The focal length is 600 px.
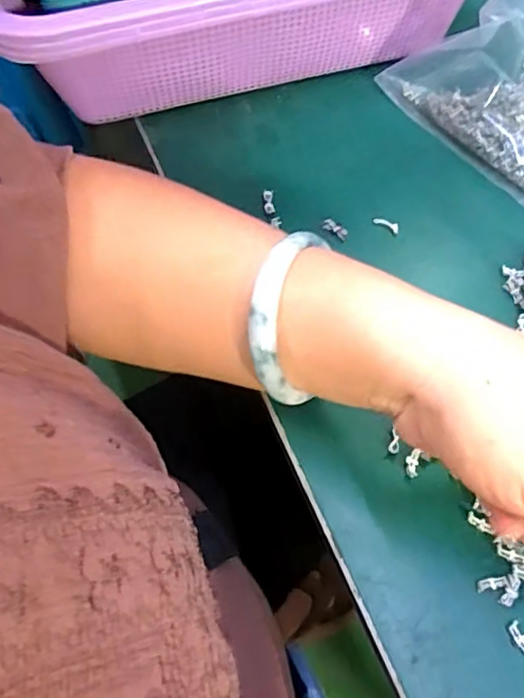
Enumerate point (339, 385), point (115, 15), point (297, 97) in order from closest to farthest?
1. point (339, 385)
2. point (115, 15)
3. point (297, 97)

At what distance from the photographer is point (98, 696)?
0.553 ft

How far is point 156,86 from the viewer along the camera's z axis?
1.111ft

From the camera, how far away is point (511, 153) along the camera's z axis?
13.18 inches

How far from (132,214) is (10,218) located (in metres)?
0.046

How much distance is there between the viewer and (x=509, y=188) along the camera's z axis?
340mm

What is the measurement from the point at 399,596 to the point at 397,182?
0.734 ft

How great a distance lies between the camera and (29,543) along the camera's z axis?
0.569ft

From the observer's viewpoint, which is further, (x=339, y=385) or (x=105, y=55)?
(x=105, y=55)

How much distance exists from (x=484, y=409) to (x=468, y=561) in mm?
107

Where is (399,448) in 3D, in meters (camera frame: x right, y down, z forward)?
(0.064, 0.045, 0.271)

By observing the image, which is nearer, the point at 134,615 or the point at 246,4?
the point at 134,615

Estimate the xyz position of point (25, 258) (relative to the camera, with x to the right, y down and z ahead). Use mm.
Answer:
(-88, -35, 232)

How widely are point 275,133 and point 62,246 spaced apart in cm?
17.5

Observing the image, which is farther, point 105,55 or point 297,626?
point 297,626

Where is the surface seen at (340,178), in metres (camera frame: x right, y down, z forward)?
(0.047, -0.101, 0.342)

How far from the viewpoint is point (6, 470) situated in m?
0.184

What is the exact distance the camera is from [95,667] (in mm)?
171

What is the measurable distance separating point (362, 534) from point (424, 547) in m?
0.027

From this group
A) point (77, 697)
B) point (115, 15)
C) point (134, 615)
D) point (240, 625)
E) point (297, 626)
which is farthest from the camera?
point (297, 626)

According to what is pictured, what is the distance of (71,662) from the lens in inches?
6.58

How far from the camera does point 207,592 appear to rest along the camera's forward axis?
0.764 feet
